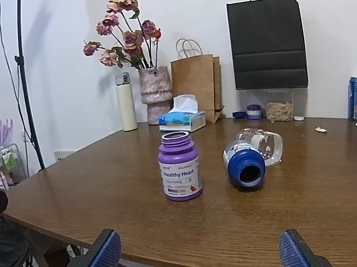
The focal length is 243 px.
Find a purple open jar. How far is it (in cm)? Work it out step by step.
Position in the image: (178, 167)
Opposite edges: (159, 169), (199, 164)
Apparent span = sqrt((199 - 159)**2 + (169 - 164)**2) = 40 px
True span ~ 6.1 cm
Distance from the camera = focal length * true span / apparent span = 243 * 6.1 / 40 = 37.1 cm
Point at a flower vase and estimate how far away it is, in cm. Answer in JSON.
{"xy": [156, 94], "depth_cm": 93.8}
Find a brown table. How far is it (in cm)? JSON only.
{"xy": [322, 212], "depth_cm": 30.3}
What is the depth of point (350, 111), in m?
0.796
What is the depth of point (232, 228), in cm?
30.4
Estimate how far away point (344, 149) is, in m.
0.514
